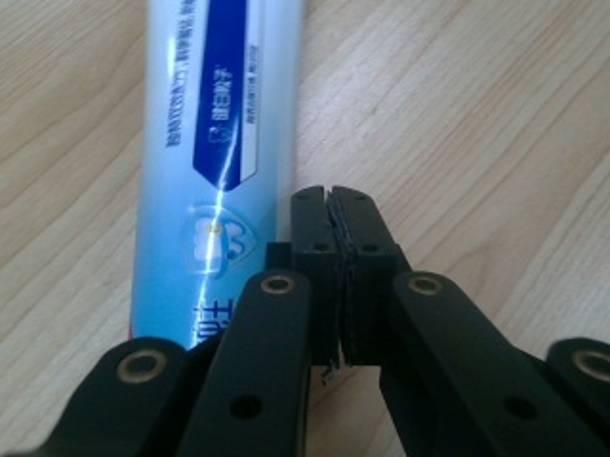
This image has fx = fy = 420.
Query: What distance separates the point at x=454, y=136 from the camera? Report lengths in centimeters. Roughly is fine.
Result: 13 cm
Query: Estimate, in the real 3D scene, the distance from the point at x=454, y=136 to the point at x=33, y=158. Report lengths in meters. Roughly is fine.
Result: 0.13 m
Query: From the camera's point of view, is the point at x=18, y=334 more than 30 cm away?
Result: No
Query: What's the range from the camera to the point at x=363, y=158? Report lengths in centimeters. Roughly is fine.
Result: 13 cm
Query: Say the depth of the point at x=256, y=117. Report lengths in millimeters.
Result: 102 mm
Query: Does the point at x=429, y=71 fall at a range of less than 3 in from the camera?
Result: No
